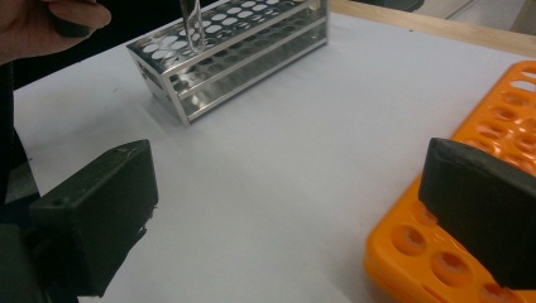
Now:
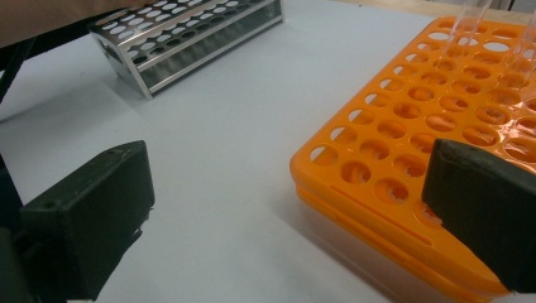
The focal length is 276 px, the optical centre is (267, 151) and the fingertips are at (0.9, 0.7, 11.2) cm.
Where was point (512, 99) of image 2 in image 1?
out of view
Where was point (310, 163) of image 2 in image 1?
[393, 249]
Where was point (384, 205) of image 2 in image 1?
out of view
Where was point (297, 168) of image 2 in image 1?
[378, 253]
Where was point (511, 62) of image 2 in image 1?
out of view
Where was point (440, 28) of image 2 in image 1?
[526, 75]
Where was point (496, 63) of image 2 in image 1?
out of view
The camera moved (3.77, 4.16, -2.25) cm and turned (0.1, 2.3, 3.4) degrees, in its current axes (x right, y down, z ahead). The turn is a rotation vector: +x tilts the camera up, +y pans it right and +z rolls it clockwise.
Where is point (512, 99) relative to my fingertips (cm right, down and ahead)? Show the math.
Same point in image 1: out of view, so can't triangulate
Estimated depth ~ 18.5 cm
Right of the camera ~ 16.6 cm
Down from the camera ~ -3.5 cm
From the fingertips = (right, down, depth) - fingertips = (16.6, -3.5, 18.5) - (0.9, 0.7, 11.2) = (15.7, -4.2, 7.3) cm
Between the fingers? no
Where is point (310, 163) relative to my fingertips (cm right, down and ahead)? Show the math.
Same point in image 1: (393, 249)
Lens distortion: small
Corrected for the turn = (393, 249) rotated by (-0.1, -2.3, -3.4) degrees = (385, 241)
Disparity in y = 241 - 163 = 78 px
Pixels from centre = 241 - 151 = 90 px
Depth = (focal length * move down - pixels from centre * move ahead) / disparity = (276 * 4.16 - 90 * (-2.25)) / 78 = (1148.16 - (-202.5)) / 78 = 1350.66 / 78 = 17.3 cm
Right of the camera = (x - centre x) * depth / focal length = (310 - 267) * 17.3 / 276 = 2.7 cm
Down from the camera = (y - centre y) * depth / focal length = (163 - 151) * 17.3 / 276 = 0.8 cm
From the fingertips = (right, down, depth) - fingertips = (2.7, 0.8, 17.3) - (0.9, 0.7, 11.2) = (1.8, 0.1, 6.1) cm
Between the fingers? no
